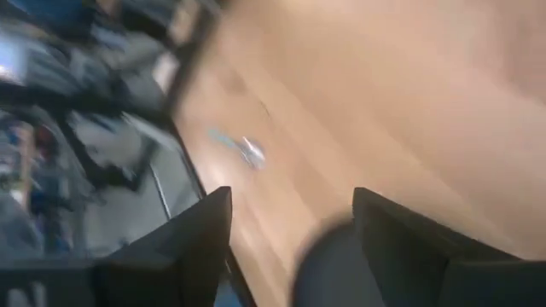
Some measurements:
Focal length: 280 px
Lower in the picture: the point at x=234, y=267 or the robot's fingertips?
The point at x=234, y=267 is lower in the picture.
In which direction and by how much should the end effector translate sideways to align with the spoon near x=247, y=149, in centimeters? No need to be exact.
Should be 5 centimeters to the left.
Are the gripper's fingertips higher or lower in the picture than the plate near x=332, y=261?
The gripper's fingertips are higher in the picture.
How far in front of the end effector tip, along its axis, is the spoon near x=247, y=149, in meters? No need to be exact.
0.34 meters or so.
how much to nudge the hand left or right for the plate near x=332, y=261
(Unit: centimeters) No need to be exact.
Best guess: 6 centimeters to the right.
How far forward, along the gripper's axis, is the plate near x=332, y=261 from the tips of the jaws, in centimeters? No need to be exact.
Around 17 centimeters to go.
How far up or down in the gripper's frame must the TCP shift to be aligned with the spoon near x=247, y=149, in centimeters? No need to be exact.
Go 10 centimeters down.
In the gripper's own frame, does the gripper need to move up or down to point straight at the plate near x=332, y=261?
The gripper should go down.
